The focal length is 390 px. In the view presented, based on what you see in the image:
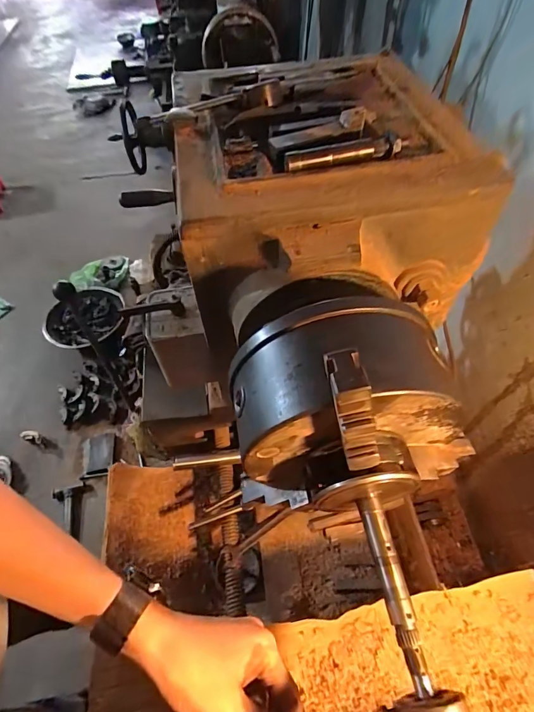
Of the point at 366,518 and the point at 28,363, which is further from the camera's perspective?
the point at 28,363

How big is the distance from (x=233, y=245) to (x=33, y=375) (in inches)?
59.91

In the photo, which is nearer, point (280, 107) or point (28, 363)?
point (280, 107)

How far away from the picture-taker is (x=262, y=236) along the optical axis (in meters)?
0.367

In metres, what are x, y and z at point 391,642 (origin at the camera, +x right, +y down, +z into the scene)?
(0.134, 0.308, 0.417)

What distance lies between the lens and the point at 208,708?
0.257 m

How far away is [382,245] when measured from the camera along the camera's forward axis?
410 millimetres

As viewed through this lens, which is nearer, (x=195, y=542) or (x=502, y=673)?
(x=502, y=673)

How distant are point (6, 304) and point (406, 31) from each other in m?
1.938

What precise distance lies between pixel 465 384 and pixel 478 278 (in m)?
0.288

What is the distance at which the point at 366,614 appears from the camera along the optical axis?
0.427m

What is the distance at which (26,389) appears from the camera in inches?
60.24

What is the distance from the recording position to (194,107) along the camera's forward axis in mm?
454

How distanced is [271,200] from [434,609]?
46.9 centimetres

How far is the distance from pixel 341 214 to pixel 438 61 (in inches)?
45.14

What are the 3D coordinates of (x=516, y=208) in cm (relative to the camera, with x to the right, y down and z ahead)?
(52.9, -31.3, 82.3)

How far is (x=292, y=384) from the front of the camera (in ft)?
0.944

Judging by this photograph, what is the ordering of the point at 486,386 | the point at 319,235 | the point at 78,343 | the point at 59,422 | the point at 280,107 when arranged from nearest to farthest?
the point at 319,235 < the point at 280,107 < the point at 486,386 < the point at 59,422 < the point at 78,343

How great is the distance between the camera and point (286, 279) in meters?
0.353

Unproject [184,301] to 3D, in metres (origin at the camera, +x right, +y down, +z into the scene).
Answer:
(-0.117, -0.077, 0.549)

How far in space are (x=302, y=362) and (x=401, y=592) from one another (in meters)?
0.178

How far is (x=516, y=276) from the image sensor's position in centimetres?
86.5

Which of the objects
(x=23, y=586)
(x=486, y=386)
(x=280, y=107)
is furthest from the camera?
(x=486, y=386)
